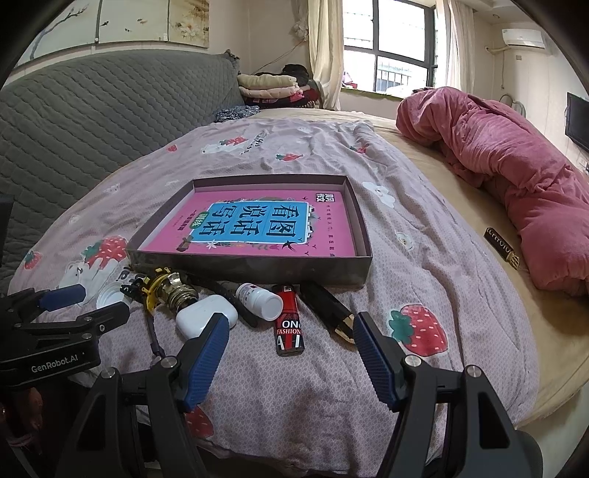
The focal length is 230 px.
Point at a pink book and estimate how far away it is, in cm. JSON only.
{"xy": [254, 224], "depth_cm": 31.6}
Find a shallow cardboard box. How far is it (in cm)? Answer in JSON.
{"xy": [254, 268], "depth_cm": 23.2}
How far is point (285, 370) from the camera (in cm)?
17.0
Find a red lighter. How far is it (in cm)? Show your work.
Location: (289, 324)
Endpoints: (274, 322), (299, 319)
Size in pixels = √((299 - 274)² + (322 - 319)²) = 25 px
Physical size ≈ 2.3 cm
Depth = focal length × physical size / size in pixels = 230 × 2.3 / 25 = 21.2 cm
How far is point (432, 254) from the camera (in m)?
0.272
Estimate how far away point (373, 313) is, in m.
0.208
